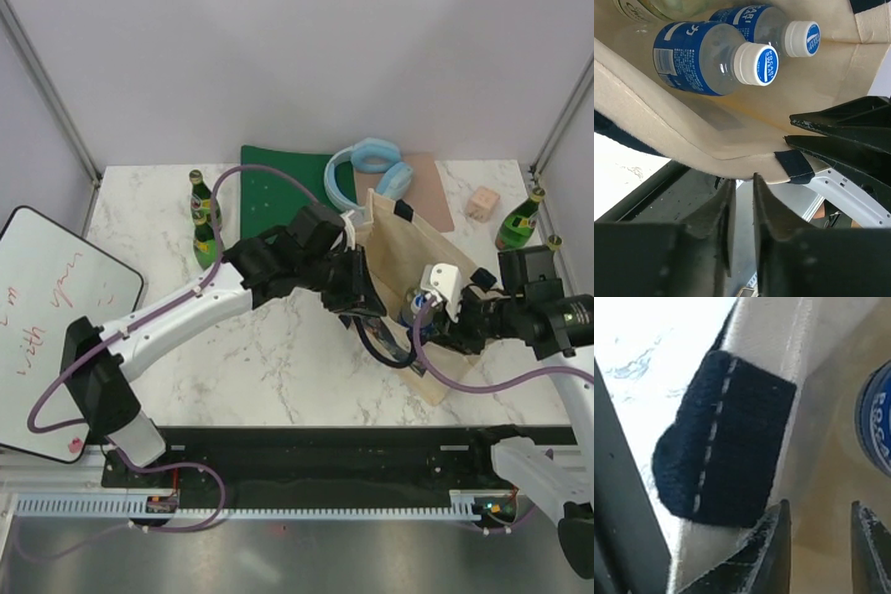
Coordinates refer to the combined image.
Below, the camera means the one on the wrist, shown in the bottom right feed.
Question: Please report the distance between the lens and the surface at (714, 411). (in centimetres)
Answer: 13.9 centimetres

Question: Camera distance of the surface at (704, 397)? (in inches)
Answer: 5.5 inches

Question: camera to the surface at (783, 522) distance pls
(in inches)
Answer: 5.3 inches

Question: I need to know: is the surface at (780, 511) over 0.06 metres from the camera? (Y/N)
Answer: Y

